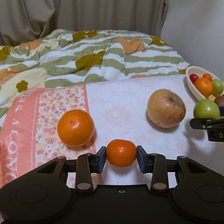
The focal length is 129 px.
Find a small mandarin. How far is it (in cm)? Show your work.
Position in the image: (121, 152)
Opposite edges: (119, 167), (123, 139)
Apparent size = √((123 − 119)² + (167 − 139)²) = 28 px
Real size ≈ 3.1 cm
Distance from the camera = focal length × real size ÷ apparent size = 129 × 3.1 ÷ 28 = 14.3 cm
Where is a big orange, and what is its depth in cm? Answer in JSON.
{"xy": [76, 128], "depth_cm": 17.0}
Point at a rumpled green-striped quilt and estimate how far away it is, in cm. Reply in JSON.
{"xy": [87, 57], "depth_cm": 63.3}
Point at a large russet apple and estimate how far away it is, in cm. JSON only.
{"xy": [166, 108], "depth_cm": 19.5}
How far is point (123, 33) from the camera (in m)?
0.984
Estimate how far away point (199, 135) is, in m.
0.241
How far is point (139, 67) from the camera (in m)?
0.689
